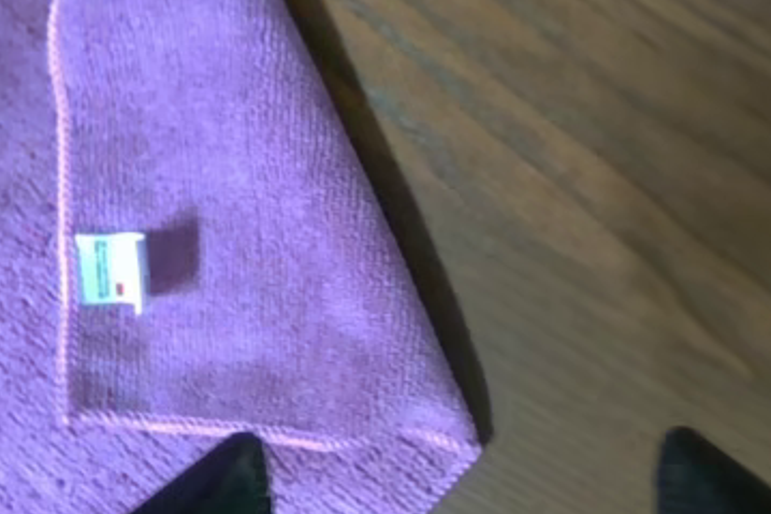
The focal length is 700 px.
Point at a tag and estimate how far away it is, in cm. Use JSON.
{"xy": [112, 265], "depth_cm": 21.3}
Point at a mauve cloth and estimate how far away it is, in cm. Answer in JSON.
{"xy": [46, 82], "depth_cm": 21.4}
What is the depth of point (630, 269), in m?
0.207
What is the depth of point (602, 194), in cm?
20.6
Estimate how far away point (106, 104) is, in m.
0.212
